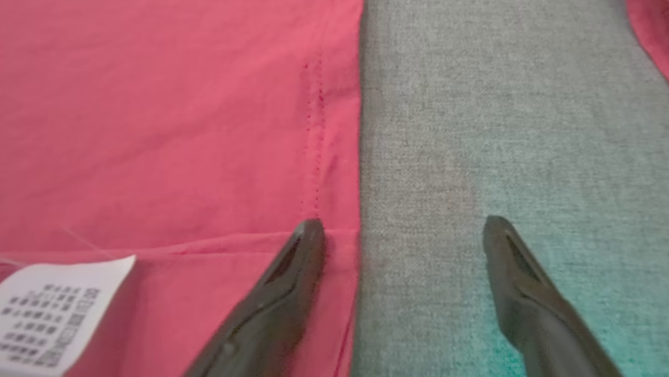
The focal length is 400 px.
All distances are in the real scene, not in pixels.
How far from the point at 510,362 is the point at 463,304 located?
1.7 cm

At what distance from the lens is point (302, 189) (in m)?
0.118

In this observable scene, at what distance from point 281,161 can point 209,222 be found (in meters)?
0.027

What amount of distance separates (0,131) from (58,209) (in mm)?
45

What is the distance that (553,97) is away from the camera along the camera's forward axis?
12.2 cm

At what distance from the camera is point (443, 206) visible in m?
0.108

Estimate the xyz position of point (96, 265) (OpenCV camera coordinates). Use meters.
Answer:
(-0.060, 0.020, 0.109)

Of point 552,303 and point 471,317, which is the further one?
point 471,317

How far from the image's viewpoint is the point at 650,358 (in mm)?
82

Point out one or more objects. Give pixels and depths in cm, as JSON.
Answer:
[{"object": "red hem", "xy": [332, 119], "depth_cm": 12.6}]

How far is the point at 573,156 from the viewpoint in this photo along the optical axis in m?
0.110

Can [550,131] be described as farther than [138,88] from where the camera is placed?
No

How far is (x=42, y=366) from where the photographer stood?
0.080 metres

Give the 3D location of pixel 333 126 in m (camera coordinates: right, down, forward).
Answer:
(0.000, -0.019, 0.125)

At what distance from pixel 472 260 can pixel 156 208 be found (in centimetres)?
9.0

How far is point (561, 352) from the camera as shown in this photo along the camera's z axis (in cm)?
6.1

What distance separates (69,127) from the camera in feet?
0.469
